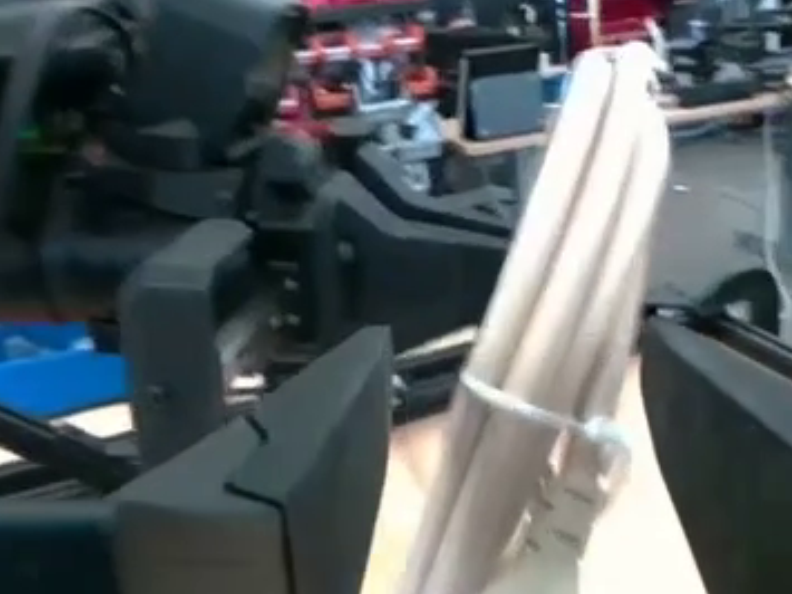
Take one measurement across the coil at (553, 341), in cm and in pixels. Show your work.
True span ≈ 2.3 cm
Edge pixels: (483, 322), (627, 363)
Span in the image = √((627 - 483)² + (363 - 322)²) = 150 px
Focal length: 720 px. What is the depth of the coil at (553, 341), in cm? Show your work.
Depth = focal length · true span / span in the image = 720 · 2.3 / 150 = 11.0 cm
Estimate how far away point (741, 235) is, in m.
3.303
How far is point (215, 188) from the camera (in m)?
0.205
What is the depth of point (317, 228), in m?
0.191
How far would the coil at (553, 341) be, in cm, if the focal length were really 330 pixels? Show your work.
Depth = focal length · true span / span in the image = 330 · 2.3 / 150 = 5.1 cm
